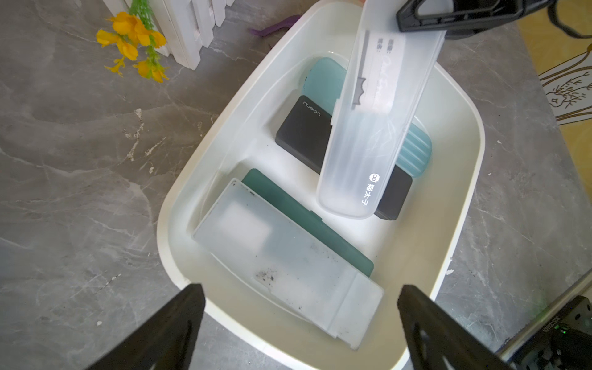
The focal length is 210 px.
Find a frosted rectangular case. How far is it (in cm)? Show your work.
Position in the image: (268, 251)
Endpoints: (211, 208), (368, 326)
Span in pixels = sqrt((368 - 211)^2 + (326 - 208)^2) = 196 px
Physical span: about 20.8 cm
Depth = focal length * physical span / span in pixels = 210 * 20.8 / 196 = 22.3 cm
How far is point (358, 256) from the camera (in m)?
0.266
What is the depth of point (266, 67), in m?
0.211
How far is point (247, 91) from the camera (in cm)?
20.3
